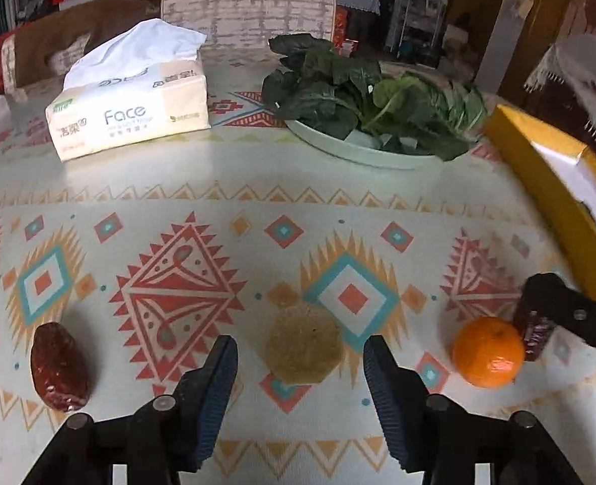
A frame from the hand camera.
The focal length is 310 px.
Which is the far one, the point at (x=487, y=183) or the point at (x=474, y=302)? the point at (x=487, y=183)
Which is closer to where the photo was taken from, the point at (x=174, y=173) or the point at (x=440, y=418)? the point at (x=440, y=418)
Determine whether the point at (x=298, y=85) is positioned at a distance of less than 50 cm from the camera. Yes or no? yes
What's the distance to the point at (x=543, y=422) from the camera position? Give it in cm. roughly 11.4 cm
Quick one: depth of the point at (x=308, y=389)? Give it in cm. roughly 12.6 cm
Work out how far the point at (x=298, y=85) is from the point at (x=487, y=183). Give it in cm. roughly 19.4 cm
